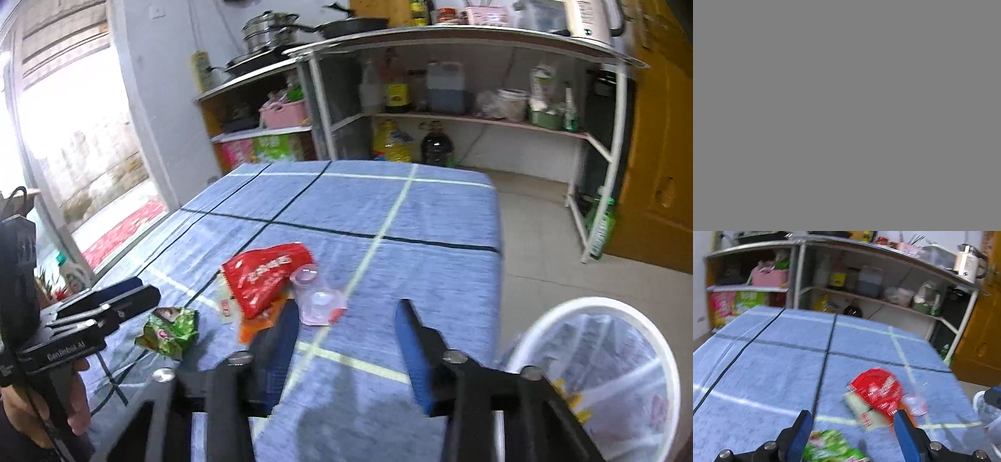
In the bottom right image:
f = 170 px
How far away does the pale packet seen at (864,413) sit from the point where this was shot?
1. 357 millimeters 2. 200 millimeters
2
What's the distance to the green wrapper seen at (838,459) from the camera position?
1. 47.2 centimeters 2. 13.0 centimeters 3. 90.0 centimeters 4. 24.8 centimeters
2
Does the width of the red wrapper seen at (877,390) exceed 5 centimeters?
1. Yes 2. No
1
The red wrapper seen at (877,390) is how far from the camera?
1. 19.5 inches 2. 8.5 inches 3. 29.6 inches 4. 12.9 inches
2
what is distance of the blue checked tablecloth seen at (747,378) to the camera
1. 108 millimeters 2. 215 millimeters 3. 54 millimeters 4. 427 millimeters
2
